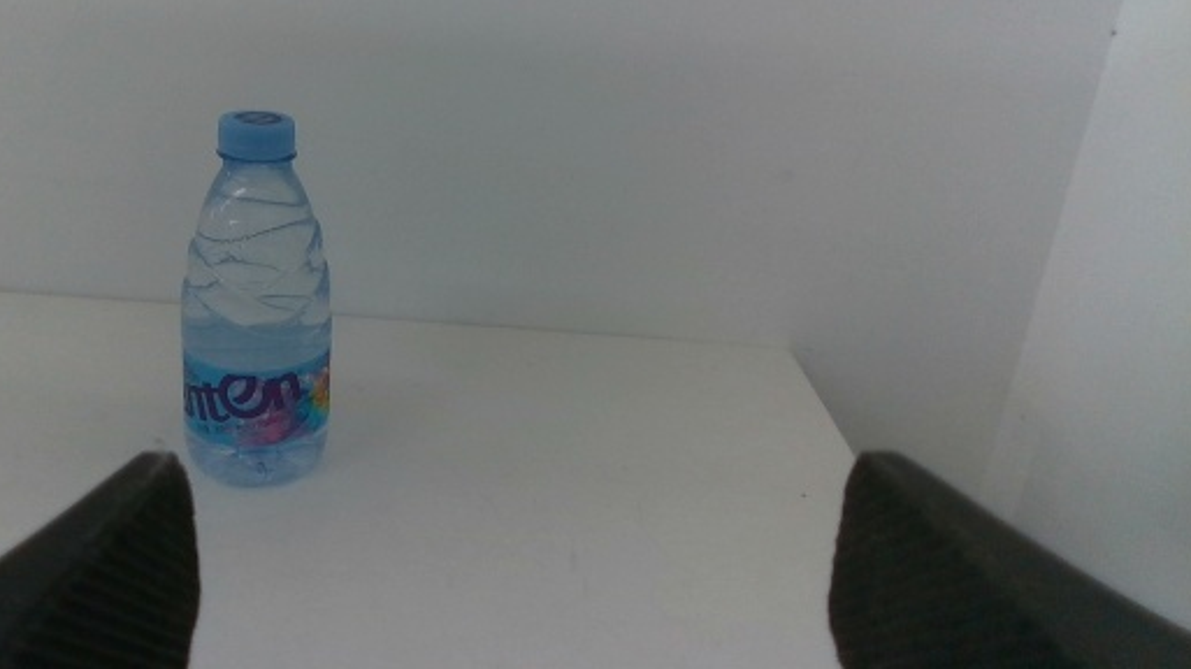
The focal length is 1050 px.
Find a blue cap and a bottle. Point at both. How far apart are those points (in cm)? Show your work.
Blue cap: pixel (258, 133), depth ~ 43.2 cm
Bottle: pixel (258, 324), depth ~ 44.7 cm
Gap across the image ~ 7.9 cm
Depth gap = 44.7 - 43.2 = 1.5 cm
Total distance = sqrt(gap across the image**2 + depth gap**2) = sqrt(7.9**2 + 1.5**2) = 8.0 cm
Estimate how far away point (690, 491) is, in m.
0.501
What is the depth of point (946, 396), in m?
0.674
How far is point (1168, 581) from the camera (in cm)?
50.5
